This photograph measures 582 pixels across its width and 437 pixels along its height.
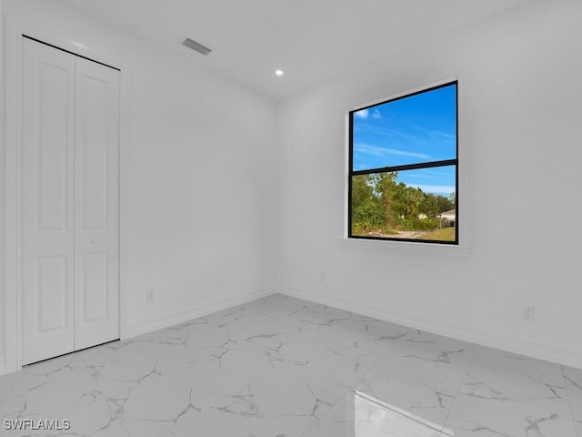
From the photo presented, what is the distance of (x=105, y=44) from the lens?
2.60 m

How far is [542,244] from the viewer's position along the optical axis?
2.35m

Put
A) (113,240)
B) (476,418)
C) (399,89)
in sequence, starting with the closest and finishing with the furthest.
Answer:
1. (476,418)
2. (113,240)
3. (399,89)

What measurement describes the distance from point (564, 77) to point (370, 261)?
7.23 feet

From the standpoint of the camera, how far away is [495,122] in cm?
255

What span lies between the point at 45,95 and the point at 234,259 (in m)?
2.33

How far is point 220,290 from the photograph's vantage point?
3.56 metres

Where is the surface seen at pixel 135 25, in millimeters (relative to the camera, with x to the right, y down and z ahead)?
(-1354, -1687, 2650)

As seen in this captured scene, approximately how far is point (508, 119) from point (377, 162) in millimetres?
1262

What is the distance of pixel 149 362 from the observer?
7.48 feet

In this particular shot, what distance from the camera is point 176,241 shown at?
3.13 metres

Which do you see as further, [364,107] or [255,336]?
[364,107]

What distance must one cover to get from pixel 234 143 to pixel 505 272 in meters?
3.04

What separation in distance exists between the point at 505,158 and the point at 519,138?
0.18 m

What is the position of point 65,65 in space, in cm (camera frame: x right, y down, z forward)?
(-177, -120, 238)

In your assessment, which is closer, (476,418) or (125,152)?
(476,418)

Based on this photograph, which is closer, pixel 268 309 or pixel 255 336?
pixel 255 336

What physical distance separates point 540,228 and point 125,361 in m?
3.34

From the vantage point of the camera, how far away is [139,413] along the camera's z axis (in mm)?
1700

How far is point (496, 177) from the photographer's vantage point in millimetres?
2545

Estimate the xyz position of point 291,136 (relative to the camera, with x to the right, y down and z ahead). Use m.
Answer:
(0.01, -1.11, 4.11)

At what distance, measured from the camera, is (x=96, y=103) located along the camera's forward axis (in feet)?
8.36

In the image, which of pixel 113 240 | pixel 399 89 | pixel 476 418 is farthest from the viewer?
pixel 399 89
